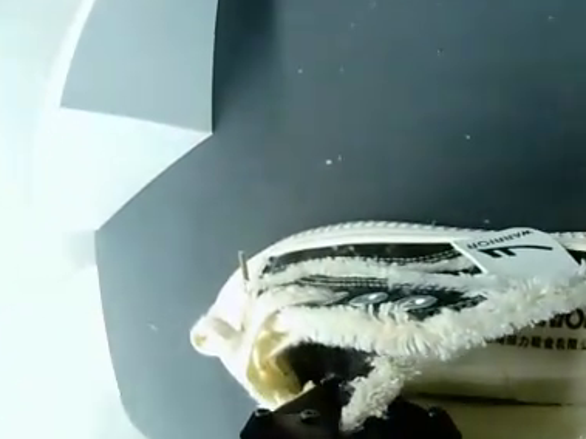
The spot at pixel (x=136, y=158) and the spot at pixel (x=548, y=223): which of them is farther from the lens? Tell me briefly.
The spot at pixel (x=136, y=158).
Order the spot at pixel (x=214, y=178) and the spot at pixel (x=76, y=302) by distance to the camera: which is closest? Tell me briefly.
The closer one is the spot at pixel (x=214, y=178).
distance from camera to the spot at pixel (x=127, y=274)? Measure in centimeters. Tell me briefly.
Depth: 40.0 centimeters.
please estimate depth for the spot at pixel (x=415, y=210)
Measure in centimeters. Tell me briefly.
Estimated at 16.1 centimeters.
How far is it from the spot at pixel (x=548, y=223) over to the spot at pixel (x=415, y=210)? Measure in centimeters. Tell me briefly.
Best guess: 6.9 centimeters.
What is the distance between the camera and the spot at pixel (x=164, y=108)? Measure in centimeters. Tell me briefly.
24.6 centimeters.
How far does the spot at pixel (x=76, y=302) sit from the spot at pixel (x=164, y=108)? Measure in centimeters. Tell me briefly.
My estimate is 122.8 centimeters.
